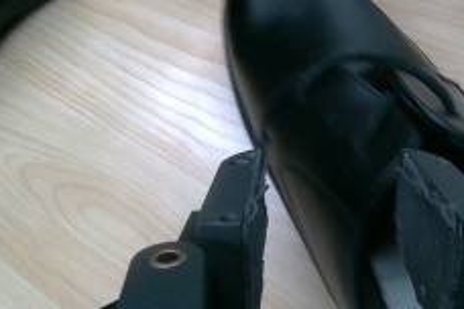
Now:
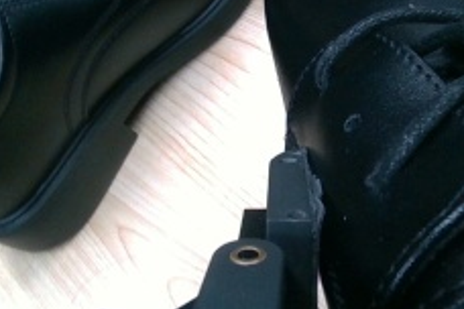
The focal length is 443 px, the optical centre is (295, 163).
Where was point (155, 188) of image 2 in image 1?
[13, 102]
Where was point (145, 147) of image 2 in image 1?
[2, 71]
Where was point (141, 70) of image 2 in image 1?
out of view
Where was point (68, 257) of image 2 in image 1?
out of view
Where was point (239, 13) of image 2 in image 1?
out of view
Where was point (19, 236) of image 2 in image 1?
out of view
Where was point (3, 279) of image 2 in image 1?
out of view
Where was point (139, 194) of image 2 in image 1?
out of view
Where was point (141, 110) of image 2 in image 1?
out of view
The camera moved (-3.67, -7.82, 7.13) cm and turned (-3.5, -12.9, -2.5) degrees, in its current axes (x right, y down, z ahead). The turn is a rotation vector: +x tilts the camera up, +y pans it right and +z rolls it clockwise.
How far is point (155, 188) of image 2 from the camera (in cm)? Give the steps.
Match in image 1: (13, 102)
Lens distortion: small
Corrected for the turn = (13, 102) rotated by (3.5, 12.9, 2.5) degrees = (138, 73)
Disparity in y = 73 − 188 = -115 px
Pixels from centre = 73 − 163 = -90 px
Depth = (focal length × move down − pixels from centre × move ahead) ÷ disparity = (443 × (-7.82) − (-90) × 7.13) ÷ (-115) = (-3464.26 − (-641.7)) ÷ (-115) = -2822.56 ÷ (-115) = 24.5 cm
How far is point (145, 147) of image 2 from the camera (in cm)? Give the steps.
Match in image 1: (2, 71)
Lens distortion: small
Corrected for the turn = (2, 71) rotated by (3.5, 12.9, 2.5) degrees = (130, 45)
Disparity in y = 45 − 147 = -102 px
Pixels from centre = 45 − 163 = -118 px
Depth = (focal length × move down − pixels from centre × move ahead) ÷ disparity = (443 × (-7.82) − (-118) × 7.13) ÷ (-102) = (-3464.26 − (-841.34)) ÷ (-102) = -2622.92 ÷ (-102) = 25.7 cm
